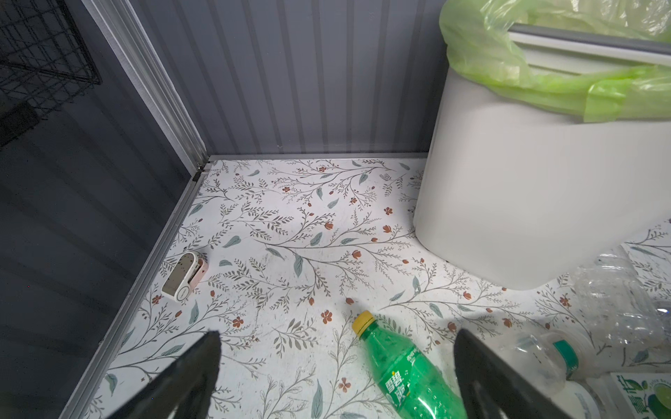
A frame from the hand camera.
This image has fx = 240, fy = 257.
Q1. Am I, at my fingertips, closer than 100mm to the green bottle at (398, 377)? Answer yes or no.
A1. No.

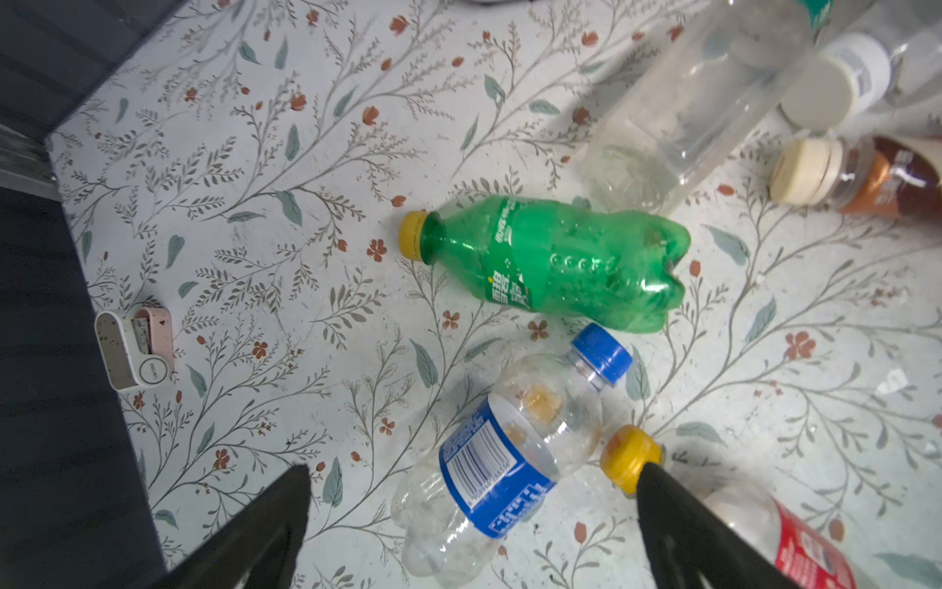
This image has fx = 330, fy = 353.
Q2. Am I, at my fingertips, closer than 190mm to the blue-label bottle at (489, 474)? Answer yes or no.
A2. Yes.

